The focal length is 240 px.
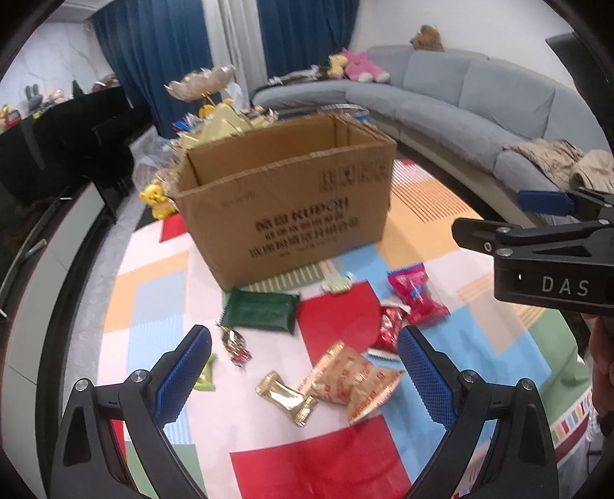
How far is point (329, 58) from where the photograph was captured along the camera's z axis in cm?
185.6

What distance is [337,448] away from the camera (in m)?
0.162

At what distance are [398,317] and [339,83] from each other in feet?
7.213

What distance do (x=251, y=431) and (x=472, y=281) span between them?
321 millimetres

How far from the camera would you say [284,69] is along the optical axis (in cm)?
195.5

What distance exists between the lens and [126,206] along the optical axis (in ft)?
4.965

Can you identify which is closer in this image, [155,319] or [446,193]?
[155,319]

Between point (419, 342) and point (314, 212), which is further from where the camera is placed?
point (314, 212)

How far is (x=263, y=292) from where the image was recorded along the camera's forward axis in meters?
0.280

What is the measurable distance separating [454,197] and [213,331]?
47.9 centimetres

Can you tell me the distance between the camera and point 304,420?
0.182 metres

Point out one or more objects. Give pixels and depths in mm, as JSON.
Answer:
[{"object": "orange snack bag", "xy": [353, 380], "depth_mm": 170}, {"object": "small pale green sweet", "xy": [338, 286], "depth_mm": 275}, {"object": "shiny red packet", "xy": [392, 326], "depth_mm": 220}, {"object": "small red-and-gold candy", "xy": [236, 346], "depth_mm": 232}, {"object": "gold wrapper", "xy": [286, 397], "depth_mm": 193}, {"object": "open cardboard box", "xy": [288, 200], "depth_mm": 225}]

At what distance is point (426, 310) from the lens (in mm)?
222

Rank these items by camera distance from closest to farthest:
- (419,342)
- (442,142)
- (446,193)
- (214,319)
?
(419,342), (214,319), (446,193), (442,142)

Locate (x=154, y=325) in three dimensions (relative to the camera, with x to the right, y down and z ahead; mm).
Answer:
(-208, 90, 272)

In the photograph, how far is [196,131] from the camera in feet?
1.821

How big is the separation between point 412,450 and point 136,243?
56.3 centimetres

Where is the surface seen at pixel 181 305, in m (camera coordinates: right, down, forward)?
(-0.170, 0.061, 0.291)
